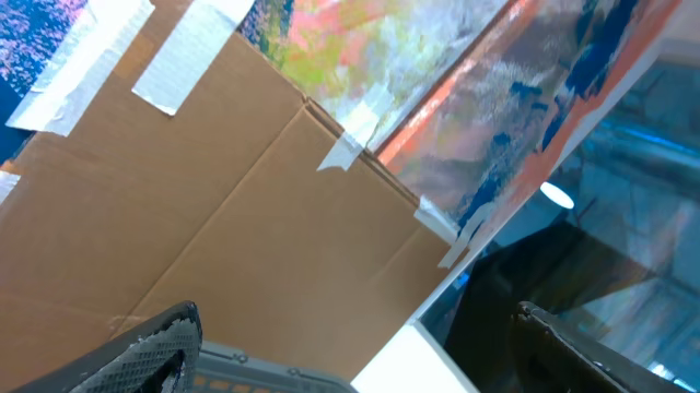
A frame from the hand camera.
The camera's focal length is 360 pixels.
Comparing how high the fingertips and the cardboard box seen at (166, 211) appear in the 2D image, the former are lower.
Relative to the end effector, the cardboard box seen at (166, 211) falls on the left.
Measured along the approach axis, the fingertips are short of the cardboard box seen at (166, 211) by 33.4cm.
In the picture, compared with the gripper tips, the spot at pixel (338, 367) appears lower.
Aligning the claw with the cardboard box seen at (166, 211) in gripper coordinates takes 24.3cm left and 14.8cm down.
